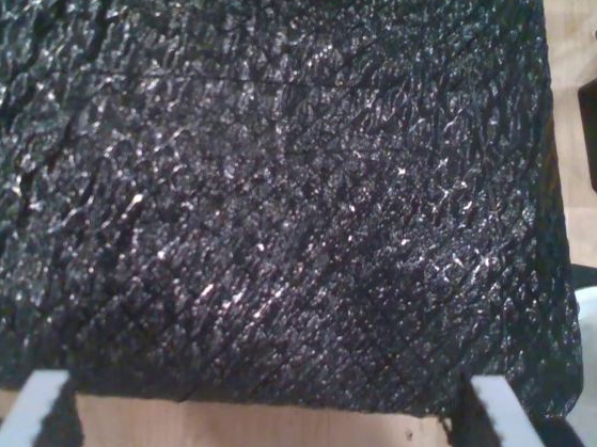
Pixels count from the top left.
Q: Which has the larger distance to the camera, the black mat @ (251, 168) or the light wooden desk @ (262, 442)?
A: From the camera's viewpoint, the farther of the black mat @ (251, 168) and the light wooden desk @ (262, 442) is the light wooden desk.
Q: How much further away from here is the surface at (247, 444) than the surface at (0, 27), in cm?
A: Along the viewing axis, the surface at (247, 444) lies beyond the surface at (0, 27) by 8.9 centimetres.
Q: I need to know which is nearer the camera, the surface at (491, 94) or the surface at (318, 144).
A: Out of the surface at (491, 94) and the surface at (318, 144), closest to the camera is the surface at (318, 144).
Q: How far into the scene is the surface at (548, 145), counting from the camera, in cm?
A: From the look of it, the surface at (548, 145) is 27.5 centimetres from the camera.
